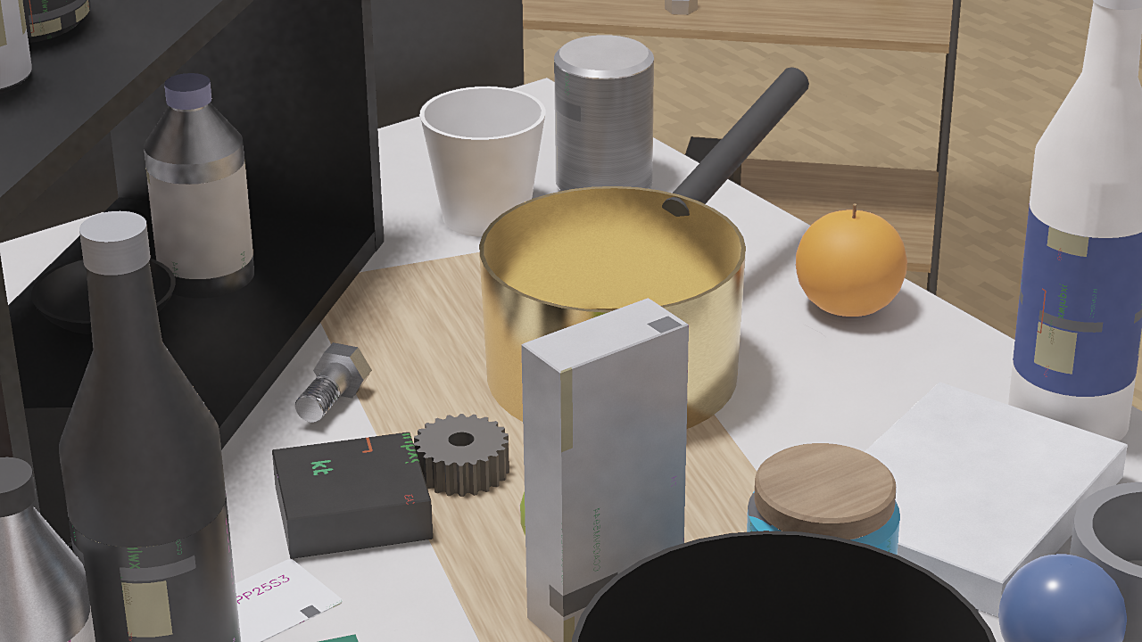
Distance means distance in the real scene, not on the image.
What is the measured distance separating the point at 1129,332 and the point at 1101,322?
0.025 meters

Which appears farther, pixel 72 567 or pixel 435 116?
pixel 435 116

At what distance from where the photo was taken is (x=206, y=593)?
1.089 m

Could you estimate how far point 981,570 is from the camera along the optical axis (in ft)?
4.090

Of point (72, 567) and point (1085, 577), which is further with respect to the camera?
point (1085, 577)

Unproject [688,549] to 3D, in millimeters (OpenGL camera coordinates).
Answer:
(58, -114, -1117)

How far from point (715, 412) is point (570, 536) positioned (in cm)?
26.5

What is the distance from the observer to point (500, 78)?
6.329 feet

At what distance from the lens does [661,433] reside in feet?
3.941

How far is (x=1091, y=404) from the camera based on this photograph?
1.377m

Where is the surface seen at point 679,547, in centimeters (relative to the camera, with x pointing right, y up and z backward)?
(5.4, -11.3, -111.4)

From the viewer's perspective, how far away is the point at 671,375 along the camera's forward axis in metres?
1.187

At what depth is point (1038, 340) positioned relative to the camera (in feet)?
4.497

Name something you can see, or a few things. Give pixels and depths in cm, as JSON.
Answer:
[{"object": "bolt", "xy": [333, 381], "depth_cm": 142.8}, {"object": "pot", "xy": [628, 263], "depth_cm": 152.7}]

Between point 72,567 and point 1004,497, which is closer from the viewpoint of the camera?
point 72,567

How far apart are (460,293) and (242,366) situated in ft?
0.606

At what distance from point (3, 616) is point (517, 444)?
0.445m

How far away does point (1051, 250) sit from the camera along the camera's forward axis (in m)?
1.337
